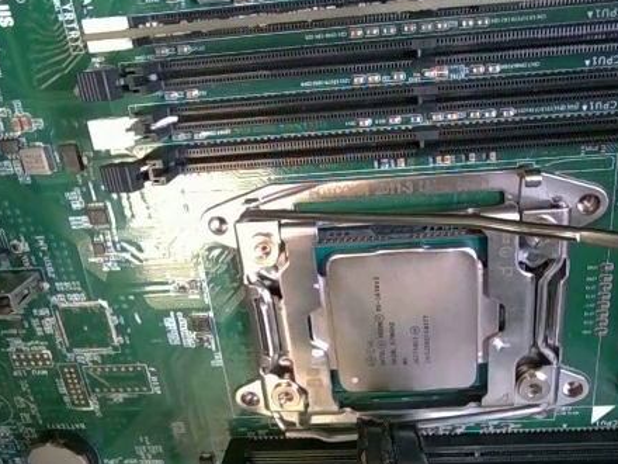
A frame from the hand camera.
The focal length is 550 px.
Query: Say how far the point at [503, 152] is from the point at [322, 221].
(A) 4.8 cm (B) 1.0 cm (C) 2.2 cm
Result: A
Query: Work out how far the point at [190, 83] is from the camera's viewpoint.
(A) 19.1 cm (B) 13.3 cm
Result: B
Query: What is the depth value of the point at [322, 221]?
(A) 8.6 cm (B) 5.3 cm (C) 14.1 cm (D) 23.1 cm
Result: C
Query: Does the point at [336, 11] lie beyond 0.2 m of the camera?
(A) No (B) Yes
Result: A
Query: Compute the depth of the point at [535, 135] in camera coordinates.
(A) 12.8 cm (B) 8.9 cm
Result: A
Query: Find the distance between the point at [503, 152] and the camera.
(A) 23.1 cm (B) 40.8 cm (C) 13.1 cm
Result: C
